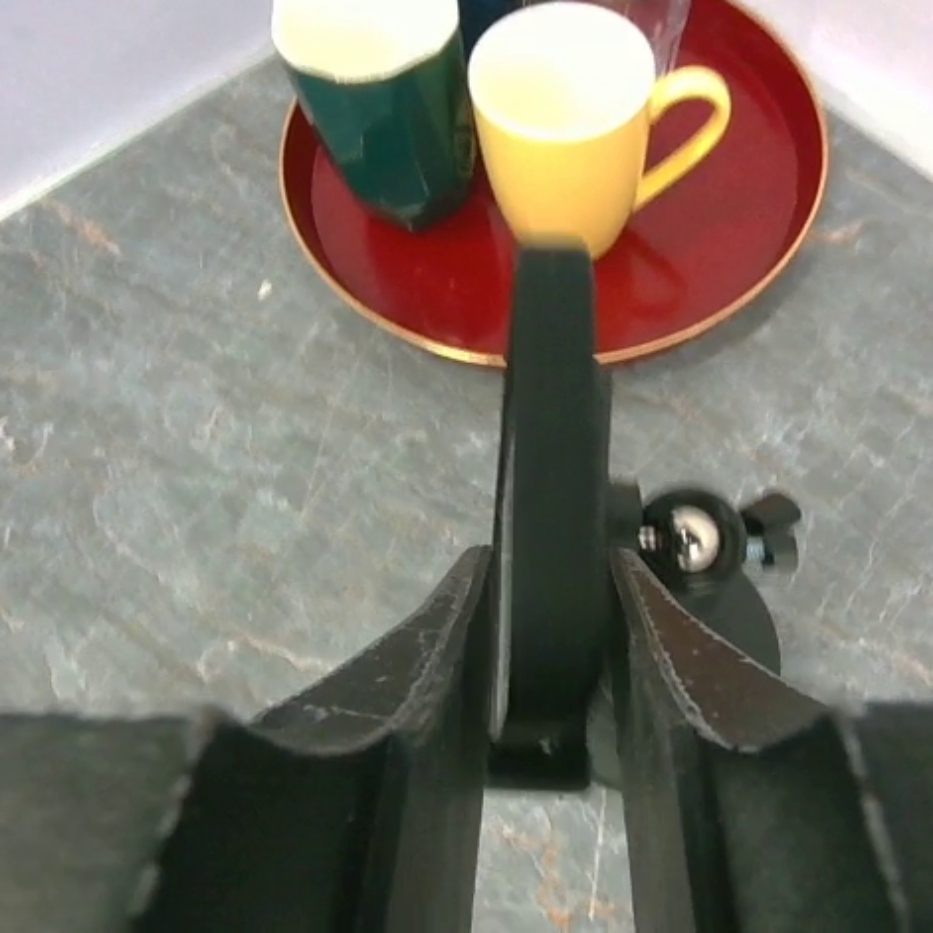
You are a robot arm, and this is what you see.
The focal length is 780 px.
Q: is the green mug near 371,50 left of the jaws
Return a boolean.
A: True
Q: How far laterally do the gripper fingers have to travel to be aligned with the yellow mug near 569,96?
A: Right by 0.6 centimetres.
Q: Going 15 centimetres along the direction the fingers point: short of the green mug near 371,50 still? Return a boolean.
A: True
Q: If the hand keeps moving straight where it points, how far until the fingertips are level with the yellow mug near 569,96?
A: 25.5 centimetres.
